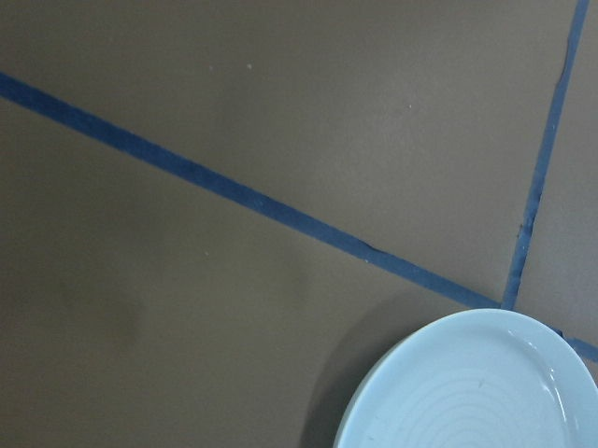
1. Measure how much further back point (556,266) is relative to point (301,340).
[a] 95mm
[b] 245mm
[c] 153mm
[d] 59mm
d
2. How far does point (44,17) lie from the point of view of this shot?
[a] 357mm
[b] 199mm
b
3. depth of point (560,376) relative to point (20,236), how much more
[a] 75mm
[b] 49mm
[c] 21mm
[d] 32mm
a
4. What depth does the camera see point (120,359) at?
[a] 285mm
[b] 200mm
b
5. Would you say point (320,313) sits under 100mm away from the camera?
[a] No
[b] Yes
a
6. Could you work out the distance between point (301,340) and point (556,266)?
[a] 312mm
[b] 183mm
b
